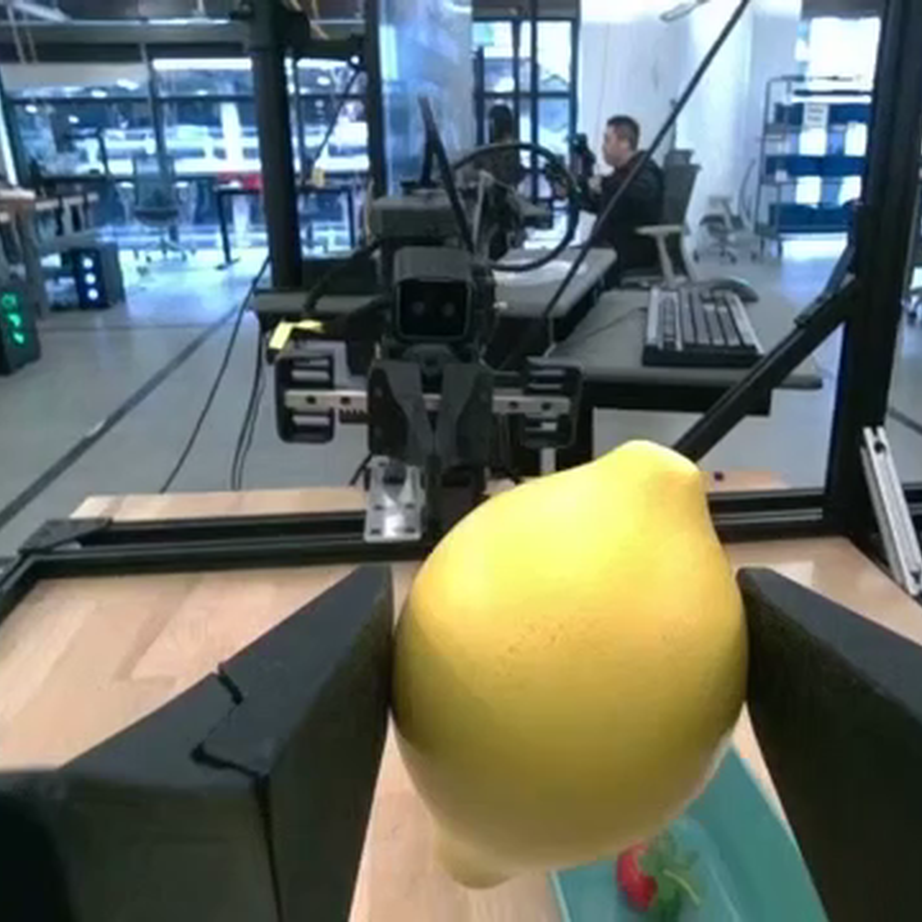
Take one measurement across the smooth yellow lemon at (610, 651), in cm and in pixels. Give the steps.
Real size ≈ 4.0 cm
Opposite edges: (396, 713), (741, 614)
Apparent size = √((741 - 396)² + (713 - 614)²) = 359 px
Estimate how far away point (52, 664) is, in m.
0.592
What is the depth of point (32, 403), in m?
4.188
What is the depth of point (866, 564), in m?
0.720
